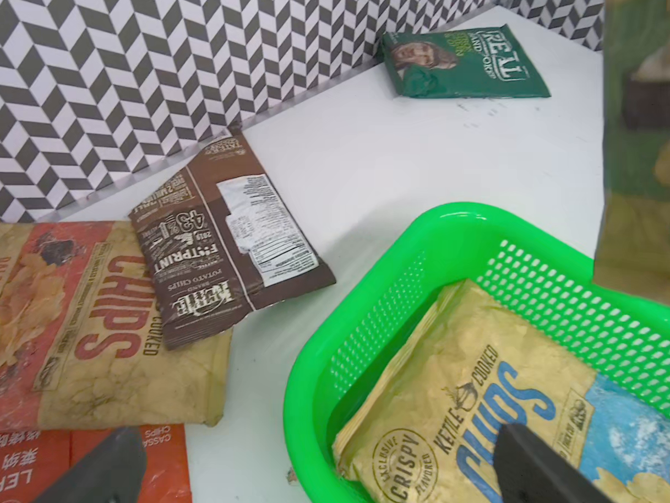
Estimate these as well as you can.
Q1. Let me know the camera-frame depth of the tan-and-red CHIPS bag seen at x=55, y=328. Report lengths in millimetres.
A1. 327

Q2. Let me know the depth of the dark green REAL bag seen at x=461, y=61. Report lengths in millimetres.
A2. 593

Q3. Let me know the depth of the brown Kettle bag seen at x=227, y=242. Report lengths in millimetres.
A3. 382

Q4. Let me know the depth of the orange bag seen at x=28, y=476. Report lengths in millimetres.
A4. 275

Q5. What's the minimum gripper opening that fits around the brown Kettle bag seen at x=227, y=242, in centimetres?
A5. 15.5

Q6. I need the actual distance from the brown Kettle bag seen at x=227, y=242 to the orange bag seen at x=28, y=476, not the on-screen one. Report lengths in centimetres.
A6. 22.9

